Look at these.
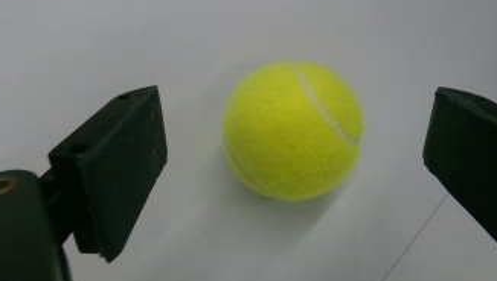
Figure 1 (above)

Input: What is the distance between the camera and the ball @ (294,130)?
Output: The range from the camera to the ball @ (294,130) is 0.132 m.
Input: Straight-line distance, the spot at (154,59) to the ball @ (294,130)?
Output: The segment joining the spot at (154,59) and the ball @ (294,130) has a length of 0.115 m.
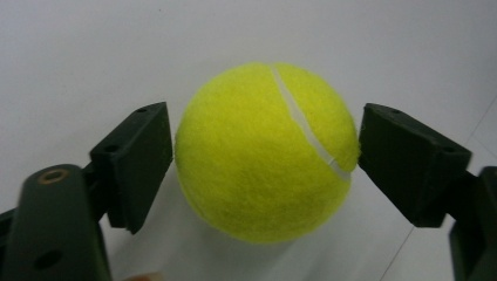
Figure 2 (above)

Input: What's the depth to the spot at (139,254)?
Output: Along the camera's viewing axis, the spot at (139,254) is 0.106 m out.
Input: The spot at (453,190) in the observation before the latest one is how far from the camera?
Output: The spot at (453,190) in the observation before the latest one has a depth from the camera of 0.087 m.
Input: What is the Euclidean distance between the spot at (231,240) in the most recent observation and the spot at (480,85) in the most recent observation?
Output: The spot at (231,240) in the most recent observation and the spot at (480,85) in the most recent observation sit about 0.214 m from each other.
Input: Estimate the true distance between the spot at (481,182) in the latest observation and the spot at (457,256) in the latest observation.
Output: In the real scene, the spot at (481,182) in the latest observation and the spot at (457,256) in the latest observation are separated by 0.021 m, point to point.
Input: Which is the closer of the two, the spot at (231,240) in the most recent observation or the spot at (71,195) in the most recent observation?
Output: Weighing the spot at (231,240) in the most recent observation against the spot at (71,195) in the most recent observation for camera distance, the nearer is the spot at (71,195) in the most recent observation.
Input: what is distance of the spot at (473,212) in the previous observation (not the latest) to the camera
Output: The spot at (473,212) in the previous observation (not the latest) sits 0.081 m from the camera.
